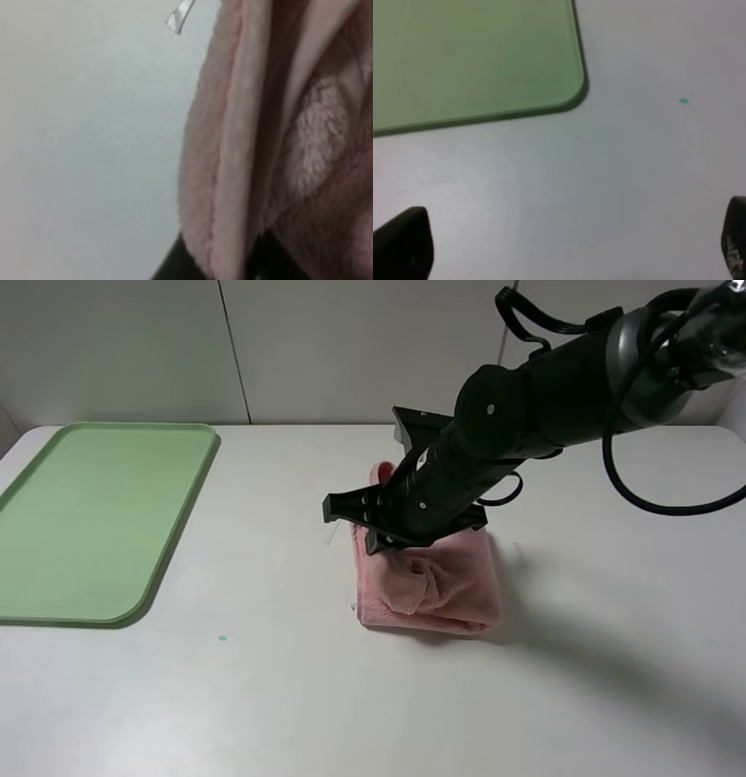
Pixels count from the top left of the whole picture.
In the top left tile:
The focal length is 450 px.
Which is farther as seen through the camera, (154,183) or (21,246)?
(21,246)

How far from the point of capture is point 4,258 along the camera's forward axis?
0.773ft

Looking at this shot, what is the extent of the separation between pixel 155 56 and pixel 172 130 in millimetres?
34

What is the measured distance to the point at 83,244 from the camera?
21.8cm

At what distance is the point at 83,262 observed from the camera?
219 mm

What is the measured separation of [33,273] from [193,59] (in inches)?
5.18

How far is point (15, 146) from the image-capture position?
0.23m

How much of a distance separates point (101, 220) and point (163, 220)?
31mm

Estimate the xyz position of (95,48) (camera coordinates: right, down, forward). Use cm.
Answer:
(-4.2, -4.2, 21.1)

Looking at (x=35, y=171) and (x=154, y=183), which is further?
(x=35, y=171)

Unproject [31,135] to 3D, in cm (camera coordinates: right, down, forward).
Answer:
(-7.5, -0.2, 22.6)

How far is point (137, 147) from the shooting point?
20.5cm

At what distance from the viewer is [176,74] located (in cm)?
19.7

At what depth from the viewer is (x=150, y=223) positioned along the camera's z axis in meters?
0.20

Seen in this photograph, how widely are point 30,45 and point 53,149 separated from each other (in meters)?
0.05

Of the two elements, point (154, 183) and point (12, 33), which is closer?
point (154, 183)

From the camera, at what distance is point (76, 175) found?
21.8 cm

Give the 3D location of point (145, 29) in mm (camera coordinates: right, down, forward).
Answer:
(-18, -49, 201)

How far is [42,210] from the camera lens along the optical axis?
0.23 metres

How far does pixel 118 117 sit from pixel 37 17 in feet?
0.21

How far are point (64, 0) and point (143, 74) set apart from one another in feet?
0.18
